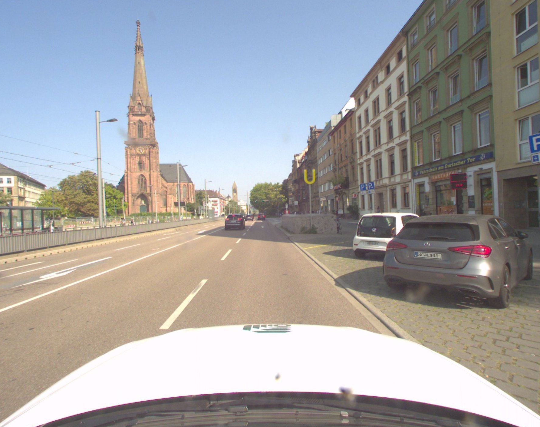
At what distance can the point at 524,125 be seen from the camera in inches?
606

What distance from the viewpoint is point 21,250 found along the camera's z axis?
43.3ft

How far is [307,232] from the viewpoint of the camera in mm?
20621

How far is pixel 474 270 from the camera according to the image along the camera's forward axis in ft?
14.2

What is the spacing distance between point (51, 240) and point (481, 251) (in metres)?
18.1

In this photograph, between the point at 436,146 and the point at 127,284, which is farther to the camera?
the point at 436,146

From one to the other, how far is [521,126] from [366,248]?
13002 mm

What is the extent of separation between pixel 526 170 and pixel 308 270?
14505 mm

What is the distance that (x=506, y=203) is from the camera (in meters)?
16.5

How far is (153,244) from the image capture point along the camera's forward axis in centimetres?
1654

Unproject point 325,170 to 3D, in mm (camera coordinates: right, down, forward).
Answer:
(11423, -8743, 61100)

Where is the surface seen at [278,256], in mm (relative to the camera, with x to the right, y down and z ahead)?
(304, 1517, 10635)

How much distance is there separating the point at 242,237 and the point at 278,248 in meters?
7.30

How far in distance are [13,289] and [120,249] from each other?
335 inches

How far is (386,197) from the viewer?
31.4m

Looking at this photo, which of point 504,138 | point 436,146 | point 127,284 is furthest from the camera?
point 436,146

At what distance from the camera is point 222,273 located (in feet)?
24.4

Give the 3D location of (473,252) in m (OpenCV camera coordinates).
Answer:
(2.99, 0.56, 4.40)

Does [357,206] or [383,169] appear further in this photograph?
[357,206]

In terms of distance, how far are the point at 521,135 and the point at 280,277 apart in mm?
16144

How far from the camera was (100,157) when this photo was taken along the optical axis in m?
20.3

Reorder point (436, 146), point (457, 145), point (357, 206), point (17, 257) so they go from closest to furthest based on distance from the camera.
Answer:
1. point (17, 257)
2. point (457, 145)
3. point (436, 146)
4. point (357, 206)

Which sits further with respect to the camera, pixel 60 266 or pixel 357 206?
pixel 357 206
